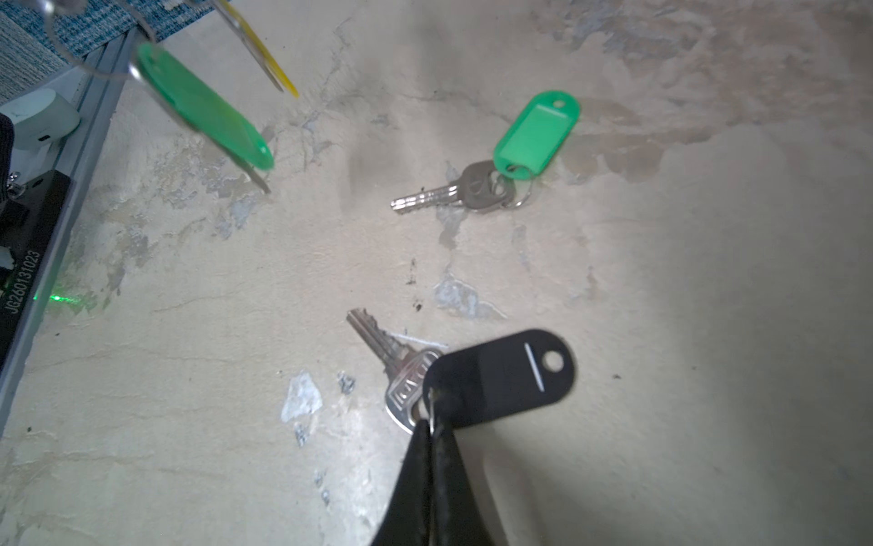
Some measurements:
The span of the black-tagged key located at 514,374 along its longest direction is 5.0 centimetres.
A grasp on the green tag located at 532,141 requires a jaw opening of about 2.2 centimetres.
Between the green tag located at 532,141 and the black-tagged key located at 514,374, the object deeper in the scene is the green tag.
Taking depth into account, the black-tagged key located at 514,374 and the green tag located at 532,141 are 8.7 centimetres apart.
